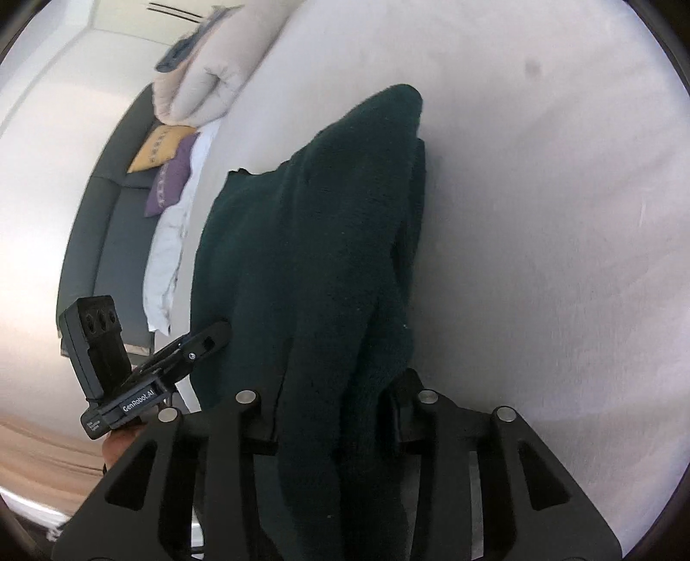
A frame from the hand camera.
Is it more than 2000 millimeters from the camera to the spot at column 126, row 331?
No
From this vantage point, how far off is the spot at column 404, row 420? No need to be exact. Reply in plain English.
68 millimeters, roughly.
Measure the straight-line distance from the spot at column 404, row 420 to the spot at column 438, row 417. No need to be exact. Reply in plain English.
It comes to 10 millimeters.
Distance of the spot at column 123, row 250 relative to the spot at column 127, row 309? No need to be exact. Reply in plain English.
I'd say 359 millimeters.
